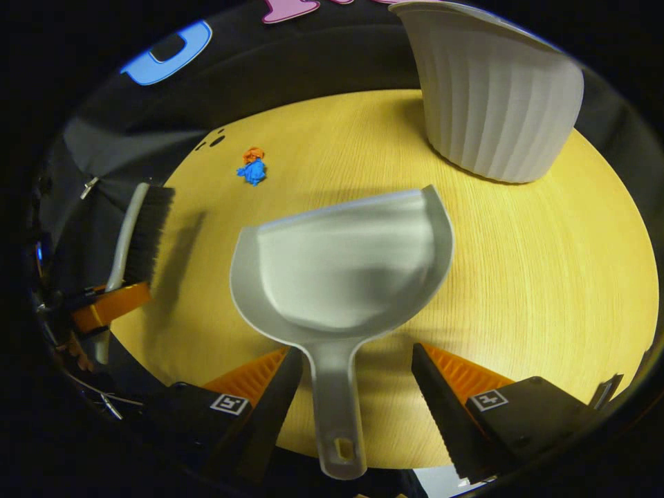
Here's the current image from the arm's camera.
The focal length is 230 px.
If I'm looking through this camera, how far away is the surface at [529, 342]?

116 mm

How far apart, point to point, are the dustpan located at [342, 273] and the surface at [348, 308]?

35 mm

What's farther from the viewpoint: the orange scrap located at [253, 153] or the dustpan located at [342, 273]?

The orange scrap

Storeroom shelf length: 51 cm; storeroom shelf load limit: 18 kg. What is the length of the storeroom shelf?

The storeroom shelf is 51 cm long.

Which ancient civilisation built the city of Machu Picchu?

The Inca civilisation

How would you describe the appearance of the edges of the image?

The outer edges are dark, with the scene appearing through a rounded, distorted wide-angle view.

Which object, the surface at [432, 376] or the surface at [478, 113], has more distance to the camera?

The surface at [478, 113]

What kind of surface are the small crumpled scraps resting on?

They are resting on a yellowish surface with a wood-grain pattern.

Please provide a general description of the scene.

A pale dustpan lies in the middle of a wood-grain surface, with a ribbed, light-coloured container behind it and small blue and orange scraps nearby. A dark-bristled brush is held in an orange and black gripper at the left. Two further orange and black gripper jaws are visible at the bottom.

